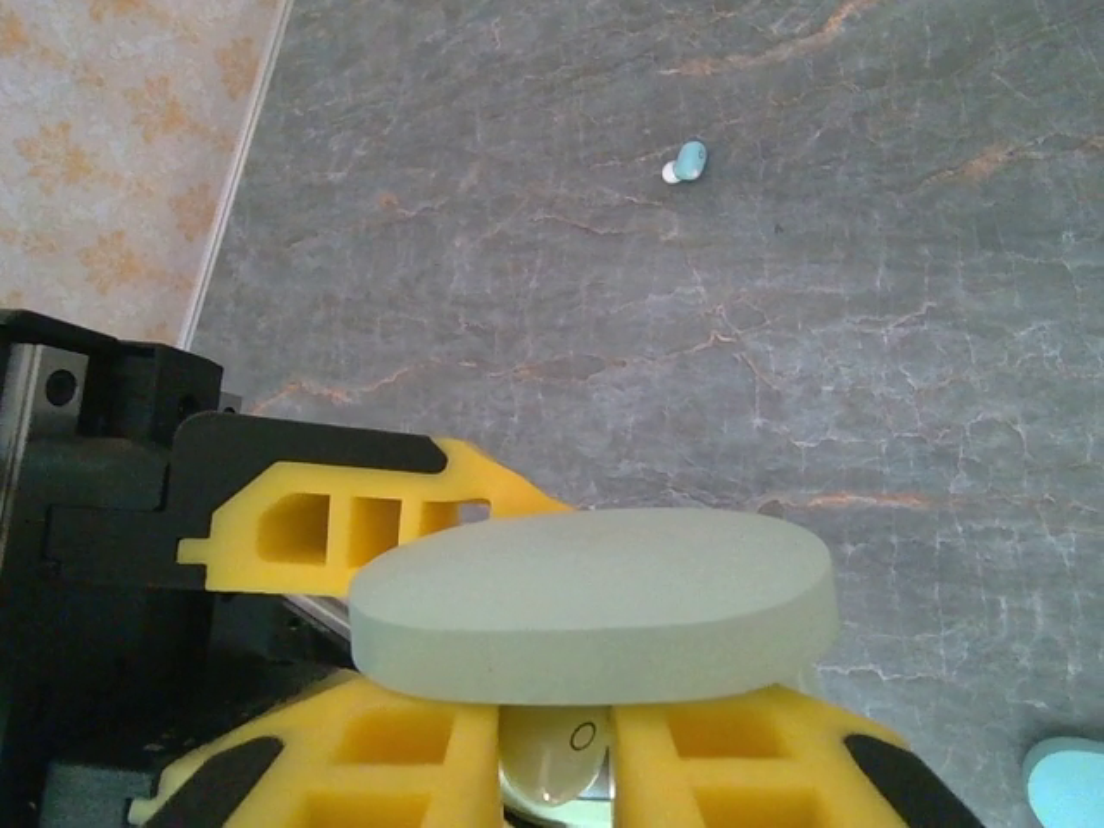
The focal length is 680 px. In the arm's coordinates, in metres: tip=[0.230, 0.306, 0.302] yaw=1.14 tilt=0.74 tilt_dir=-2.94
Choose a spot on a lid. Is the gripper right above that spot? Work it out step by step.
Lid: at (595, 604)
Going straight down, the gripper lands at: (825, 538)
Offset right in the image ≈ 0.015 m, after correcting for the viewing angle (in raw pixels, the point is left of the landing spot)
Offset up in the image ≈ 0.012 m, after correcting for the viewing angle (in raw pixels, the point is below the landing spot)
Image right, in the arm's axes = (cos(yaw), sin(yaw)) = (cos(1.14), sin(1.14)) = (0.418, 0.909)
Image up, in the arm's axes = (-sin(yaw), cos(yaw)) = (-0.909, 0.418)
Move = offset right × image right + offset up × image up = 0.015 × (0.418, 0.909) + 0.012 × (-0.909, 0.418) = (-0.005, 0.019) m
Target = tip + move = (0.230, 0.306) + (-0.005, 0.019) = (0.225, 0.325) m
Distance to move = √((-0.005)² + 0.019²) = 0.01965 m
Lined up (within 0.02 m)? 0.01965 < 0.02, so yes
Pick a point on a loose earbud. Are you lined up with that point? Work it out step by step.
Loose earbud: at (687, 163)
Going straight down, the gripper lands at: (825, 538)
Offset right in the image ≈ -0.062 m
Offset up in the image ≈ 0.208 m
Image right, in the arm's axes = (cos(yaw), sin(yaw)) = (cos(1.14), sin(1.14)) = (0.418, 0.909)
Image up, in the arm's axes = (-sin(yaw), cos(yaw)) = (-0.909, 0.418)
Move = offset right × image right + offset up × image up = -0.062 × (0.418, 0.909) + 0.208 × (-0.909, 0.418) = (-0.215, 0.031) m
Target = tip + move = (0.230, 0.306) + (-0.215, 0.031) = (0.015, 0.337) m
Distance to move = √((-0.215)² + 0.031²) = 0.217 m
Lined up (within 0.02 m)? 0.217 ≥ 0.02, so no
